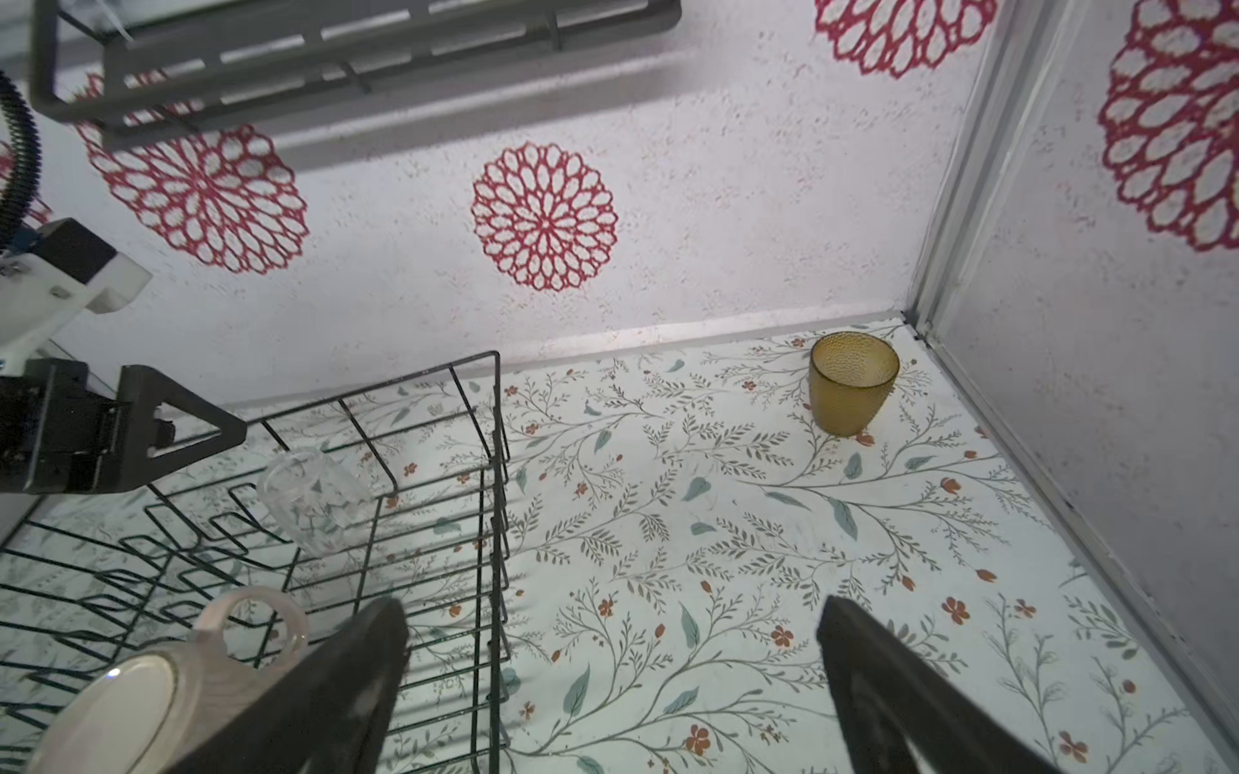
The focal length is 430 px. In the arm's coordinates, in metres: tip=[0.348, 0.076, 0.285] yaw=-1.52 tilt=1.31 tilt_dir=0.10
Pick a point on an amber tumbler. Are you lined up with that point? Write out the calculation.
Amber tumbler: pixel (854, 361)
Spot straight below the gripper: below the picture
Gap right in the picture ≈ 0.201 m
Gap up in the picture ≈ 0.288 m
Picture right, in the arm's axes = (cos(yaw), sin(yaw)) = (cos(-1.52), sin(-1.52)) = (0.051, -0.999)
Picture up, in the arm's axes = (-sin(yaw), cos(yaw)) = (0.999, 0.051)
Move = gap right · picture right + gap up · picture up = 0.201 · (0.051, -0.999) + 0.288 · (0.999, 0.051) = (0.298, -0.186) m
New position = tip + move = (0.348, 0.076) + (0.298, -0.186) = (0.646, -0.110) m
Length of the move = √(0.298² + (-0.186)²) = 0.351 m
Lined up (within 0.02 m)? 0.351 ≥ 0.02, so no
